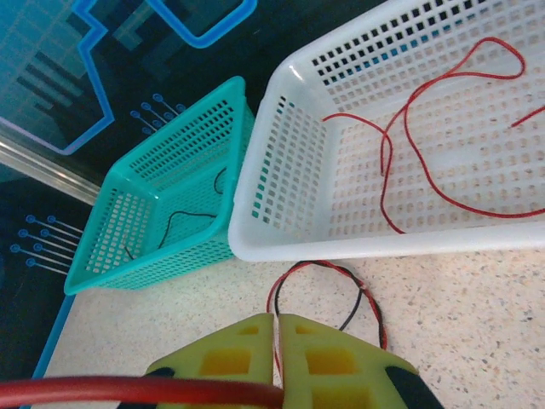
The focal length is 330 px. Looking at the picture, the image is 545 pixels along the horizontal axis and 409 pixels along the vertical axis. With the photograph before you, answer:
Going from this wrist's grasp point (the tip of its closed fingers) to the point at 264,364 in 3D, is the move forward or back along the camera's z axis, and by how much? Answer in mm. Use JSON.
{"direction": "back", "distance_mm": 28}

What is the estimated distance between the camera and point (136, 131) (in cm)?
67.7

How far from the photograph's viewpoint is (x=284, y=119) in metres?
0.39

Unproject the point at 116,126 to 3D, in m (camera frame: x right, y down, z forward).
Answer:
(-0.319, -0.165, 0.671)

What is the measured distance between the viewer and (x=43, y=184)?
2.609 feet

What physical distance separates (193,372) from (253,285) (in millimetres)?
353

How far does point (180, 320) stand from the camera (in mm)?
465

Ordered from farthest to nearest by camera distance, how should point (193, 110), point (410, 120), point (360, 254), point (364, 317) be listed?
point (193, 110)
point (410, 120)
point (364, 317)
point (360, 254)

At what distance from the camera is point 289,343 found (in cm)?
7.3

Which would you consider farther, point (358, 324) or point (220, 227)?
point (220, 227)

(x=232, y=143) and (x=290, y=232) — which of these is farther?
(x=232, y=143)

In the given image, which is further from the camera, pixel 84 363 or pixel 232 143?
pixel 84 363

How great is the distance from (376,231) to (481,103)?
0.16m

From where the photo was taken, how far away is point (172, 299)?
19.64 inches

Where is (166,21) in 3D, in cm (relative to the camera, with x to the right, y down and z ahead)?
(-15.3, -26.6, 47.2)

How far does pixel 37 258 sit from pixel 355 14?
808 millimetres

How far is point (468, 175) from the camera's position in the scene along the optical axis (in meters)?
0.30

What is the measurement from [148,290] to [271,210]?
323 mm

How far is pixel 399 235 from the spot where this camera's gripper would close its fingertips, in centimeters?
14.0

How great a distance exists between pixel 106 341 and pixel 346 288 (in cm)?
44.6

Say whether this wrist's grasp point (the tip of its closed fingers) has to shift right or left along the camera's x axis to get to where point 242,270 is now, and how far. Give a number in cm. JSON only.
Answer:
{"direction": "left", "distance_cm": 4.2}

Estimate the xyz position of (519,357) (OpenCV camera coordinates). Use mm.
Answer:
(169, 102, 226)

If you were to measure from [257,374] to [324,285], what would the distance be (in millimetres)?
296

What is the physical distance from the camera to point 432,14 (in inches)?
12.42

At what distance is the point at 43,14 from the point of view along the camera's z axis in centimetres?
48.2

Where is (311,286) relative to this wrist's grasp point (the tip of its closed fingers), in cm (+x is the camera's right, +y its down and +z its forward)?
(3.9, 5.0, 26.5)

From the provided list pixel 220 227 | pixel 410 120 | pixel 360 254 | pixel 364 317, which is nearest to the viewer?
pixel 360 254
